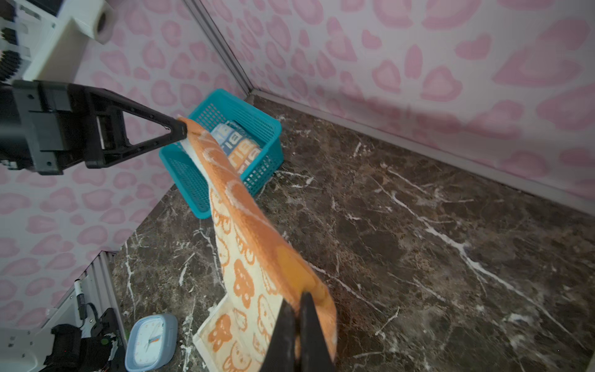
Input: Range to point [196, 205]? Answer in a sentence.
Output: Point [196, 205] lies at roughly 46.0 cm from the camera.
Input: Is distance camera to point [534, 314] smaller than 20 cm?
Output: No.
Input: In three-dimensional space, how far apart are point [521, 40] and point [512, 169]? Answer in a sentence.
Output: The vector from point [521, 40] to point [512, 169] has a length of 21.4 cm.
